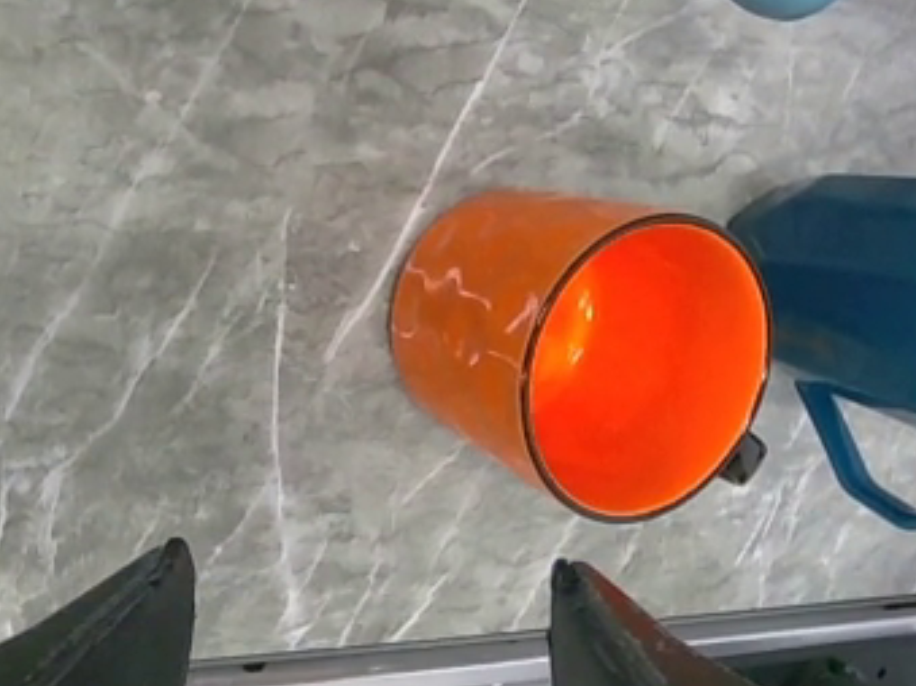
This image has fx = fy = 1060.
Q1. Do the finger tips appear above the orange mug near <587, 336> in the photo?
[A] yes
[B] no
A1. B

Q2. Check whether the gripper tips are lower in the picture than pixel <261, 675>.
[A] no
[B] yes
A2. A

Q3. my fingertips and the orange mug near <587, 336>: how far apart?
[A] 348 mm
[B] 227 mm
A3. B

